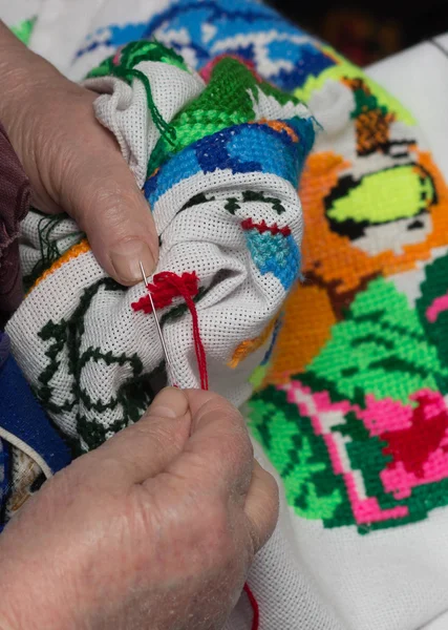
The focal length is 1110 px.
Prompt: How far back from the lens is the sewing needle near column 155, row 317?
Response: 36.9 cm.

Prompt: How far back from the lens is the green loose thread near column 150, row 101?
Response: 38.9 cm.

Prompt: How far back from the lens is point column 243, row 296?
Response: 38.1 cm.

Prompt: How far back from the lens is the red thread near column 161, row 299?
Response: 36.9 cm.

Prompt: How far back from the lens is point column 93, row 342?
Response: 37.3 cm.

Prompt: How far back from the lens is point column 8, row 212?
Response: 37.0 cm.

